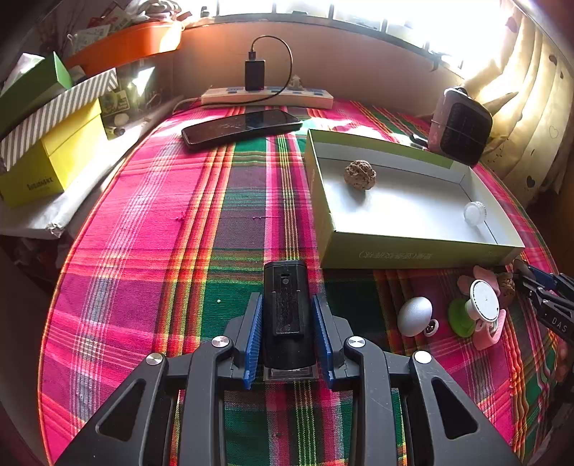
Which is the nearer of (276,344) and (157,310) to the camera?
(276,344)

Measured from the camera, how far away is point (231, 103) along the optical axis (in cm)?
34.3

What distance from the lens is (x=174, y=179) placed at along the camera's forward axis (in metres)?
0.197

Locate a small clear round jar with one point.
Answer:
(474, 212)

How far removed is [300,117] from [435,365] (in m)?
0.364

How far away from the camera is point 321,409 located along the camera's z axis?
0.092m

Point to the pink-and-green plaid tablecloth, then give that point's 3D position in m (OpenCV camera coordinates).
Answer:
(151,258), at (-0.098, 0.011, 0.139)

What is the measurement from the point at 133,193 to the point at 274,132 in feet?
0.618

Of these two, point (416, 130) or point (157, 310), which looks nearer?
point (157, 310)

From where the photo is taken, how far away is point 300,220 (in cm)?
17.2

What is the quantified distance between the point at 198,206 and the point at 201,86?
48.2cm

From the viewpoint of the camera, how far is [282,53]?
38.7 centimetres

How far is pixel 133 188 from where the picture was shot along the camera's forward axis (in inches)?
7.39

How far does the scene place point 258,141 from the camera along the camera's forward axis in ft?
0.820

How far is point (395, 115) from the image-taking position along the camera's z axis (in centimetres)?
42.9

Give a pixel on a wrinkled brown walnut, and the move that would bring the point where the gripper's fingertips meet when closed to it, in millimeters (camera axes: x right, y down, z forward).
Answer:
[360,175], offset (65, -96, 51)

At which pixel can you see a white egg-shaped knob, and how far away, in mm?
[414, 315], 107 mm

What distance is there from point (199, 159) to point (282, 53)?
41.3 centimetres

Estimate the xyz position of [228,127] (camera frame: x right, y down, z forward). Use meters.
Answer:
(-0.077, -0.153, 0.254)

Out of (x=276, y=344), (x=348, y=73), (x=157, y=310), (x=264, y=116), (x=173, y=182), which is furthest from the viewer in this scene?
(x=348, y=73)

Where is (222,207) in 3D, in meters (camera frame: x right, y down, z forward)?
(-0.053, -0.030, 0.176)
